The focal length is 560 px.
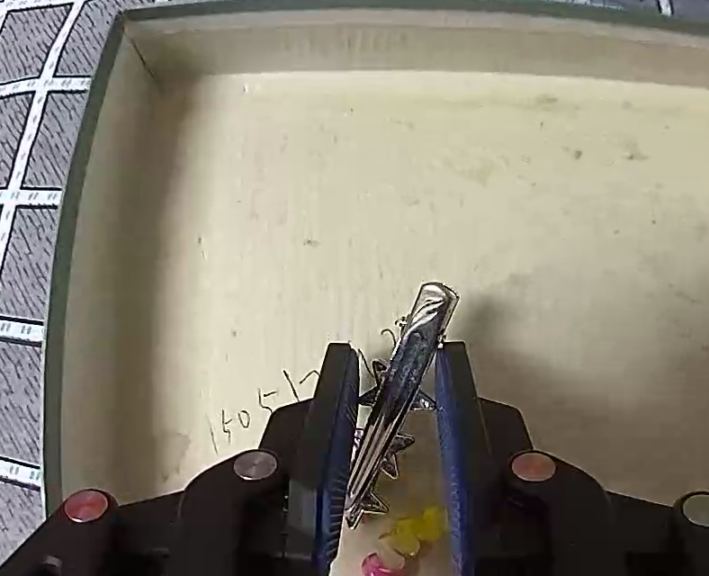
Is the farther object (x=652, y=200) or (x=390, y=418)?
(x=652, y=200)

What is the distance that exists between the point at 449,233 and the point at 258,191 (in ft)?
0.181

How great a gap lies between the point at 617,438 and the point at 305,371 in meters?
0.086

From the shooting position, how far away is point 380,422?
126 mm

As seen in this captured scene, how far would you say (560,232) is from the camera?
15.2cm

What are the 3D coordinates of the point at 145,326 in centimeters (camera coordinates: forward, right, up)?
(14.4, -5.7, -1.1)

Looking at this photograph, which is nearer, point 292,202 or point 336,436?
point 336,436

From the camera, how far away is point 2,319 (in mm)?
147

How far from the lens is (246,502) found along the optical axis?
0.240ft

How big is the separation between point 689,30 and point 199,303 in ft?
0.564

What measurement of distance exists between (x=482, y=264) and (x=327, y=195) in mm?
47

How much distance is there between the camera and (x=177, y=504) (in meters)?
0.078

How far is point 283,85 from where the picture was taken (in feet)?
0.537

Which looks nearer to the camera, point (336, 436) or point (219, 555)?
point (219, 555)

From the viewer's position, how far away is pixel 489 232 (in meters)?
0.152

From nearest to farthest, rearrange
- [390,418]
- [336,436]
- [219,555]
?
[219,555], [336,436], [390,418]

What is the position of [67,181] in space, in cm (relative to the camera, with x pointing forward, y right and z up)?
(12.1, -7.1, 2.4)

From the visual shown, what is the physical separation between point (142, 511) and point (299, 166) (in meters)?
0.108

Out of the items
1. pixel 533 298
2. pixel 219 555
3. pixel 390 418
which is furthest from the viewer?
pixel 533 298

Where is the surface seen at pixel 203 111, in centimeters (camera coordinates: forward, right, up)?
(16.1, -4.7, 5.3)

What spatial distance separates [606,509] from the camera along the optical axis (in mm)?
67

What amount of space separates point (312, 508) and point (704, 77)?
18.8 centimetres

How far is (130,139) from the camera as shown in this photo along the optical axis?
14.9 centimetres
